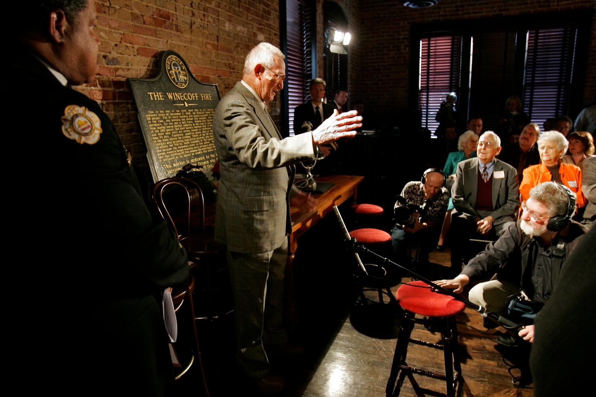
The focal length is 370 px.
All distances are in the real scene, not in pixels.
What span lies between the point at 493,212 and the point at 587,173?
0.87 metres

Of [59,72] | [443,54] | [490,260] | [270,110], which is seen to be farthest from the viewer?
[443,54]

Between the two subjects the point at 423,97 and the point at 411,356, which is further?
the point at 423,97

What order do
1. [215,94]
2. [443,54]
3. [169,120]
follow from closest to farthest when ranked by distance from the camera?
[169,120] → [215,94] → [443,54]

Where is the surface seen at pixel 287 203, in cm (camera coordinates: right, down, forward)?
(-6, 3, 201)

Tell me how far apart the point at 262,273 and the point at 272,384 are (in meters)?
0.63

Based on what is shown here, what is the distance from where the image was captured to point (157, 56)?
2.82 m

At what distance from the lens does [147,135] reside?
2.62 metres

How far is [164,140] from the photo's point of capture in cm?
276

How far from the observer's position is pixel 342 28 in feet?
23.0

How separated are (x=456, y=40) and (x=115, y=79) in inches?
294

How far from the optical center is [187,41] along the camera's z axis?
124 inches

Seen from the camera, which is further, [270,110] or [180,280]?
[270,110]

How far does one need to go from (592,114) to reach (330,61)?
460 cm

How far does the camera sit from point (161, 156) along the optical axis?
2711 millimetres

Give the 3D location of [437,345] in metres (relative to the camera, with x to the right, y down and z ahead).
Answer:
(0.76, 0.80, 2.00)

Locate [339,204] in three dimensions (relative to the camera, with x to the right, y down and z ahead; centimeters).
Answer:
(36, 5, 321)

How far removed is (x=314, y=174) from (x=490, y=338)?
2214 mm

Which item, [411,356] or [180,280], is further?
[411,356]

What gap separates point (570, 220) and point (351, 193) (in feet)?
6.10

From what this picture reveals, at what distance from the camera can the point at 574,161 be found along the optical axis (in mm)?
3783

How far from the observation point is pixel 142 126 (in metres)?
2.60

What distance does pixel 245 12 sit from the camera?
3998 millimetres
